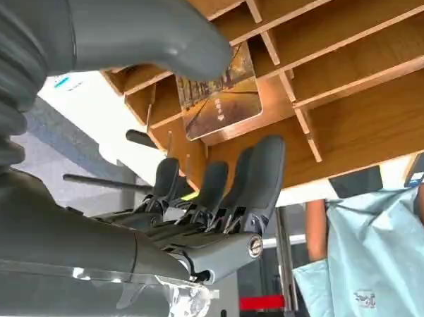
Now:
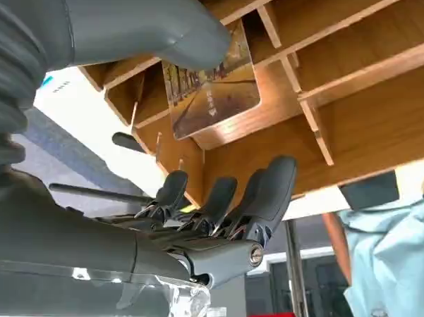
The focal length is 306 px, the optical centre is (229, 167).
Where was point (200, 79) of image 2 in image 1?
[210, 88]
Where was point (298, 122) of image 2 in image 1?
[293, 123]
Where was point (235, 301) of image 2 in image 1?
[229, 286]
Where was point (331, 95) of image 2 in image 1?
[320, 103]
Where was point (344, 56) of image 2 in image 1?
[332, 71]
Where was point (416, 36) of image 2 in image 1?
[391, 59]
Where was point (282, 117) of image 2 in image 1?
[278, 118]
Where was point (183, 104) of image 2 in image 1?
[195, 109]
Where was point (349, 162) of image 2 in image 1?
[335, 159]
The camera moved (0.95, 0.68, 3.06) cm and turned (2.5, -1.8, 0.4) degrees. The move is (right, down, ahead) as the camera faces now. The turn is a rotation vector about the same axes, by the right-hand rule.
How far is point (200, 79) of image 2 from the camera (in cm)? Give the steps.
Same point in image 1: (210, 88)
Lens distortion: small
With the camera's turn undone = (210, 88) rotated by (-2.5, 1.8, -0.4) degrees = (219, 102)
Shift in y = 102 - 79 = 23 px
Pixels from centre = 102 - 167 = -65 px
Depth = (focal length * move down - pixels from centre * move ahead) / shift = (306 * 0.68 - (-65) * 3.06) / 23 = (208.08 - (-198.9)) / 23 = 406.98 / 23 = 17.7 cm
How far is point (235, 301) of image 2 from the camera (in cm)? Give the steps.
Same point in image 1: (229, 286)
Lens distortion: small
With the camera's turn undone = (229, 286) rotated by (-2.5, 1.8, -0.4) degrees = (240, 302)
Shift in x = 240 - 235 = 5 px, too small to triangulate
Estimated depth ~ 104.0 cm
